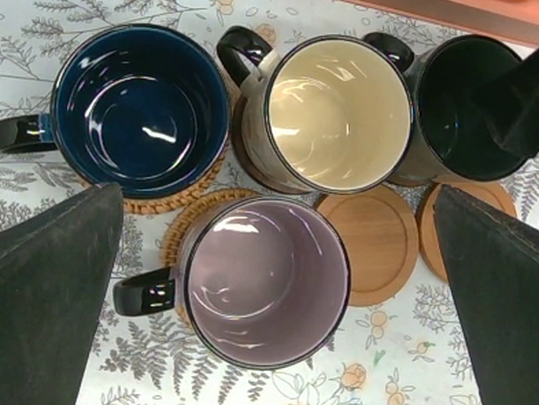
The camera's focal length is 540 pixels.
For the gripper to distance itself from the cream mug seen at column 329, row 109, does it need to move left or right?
left

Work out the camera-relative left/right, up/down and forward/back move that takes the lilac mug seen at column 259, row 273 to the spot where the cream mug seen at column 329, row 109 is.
right: 4.8 centimetres, up: 11.0 centimetres and forward: 2.4 centimetres

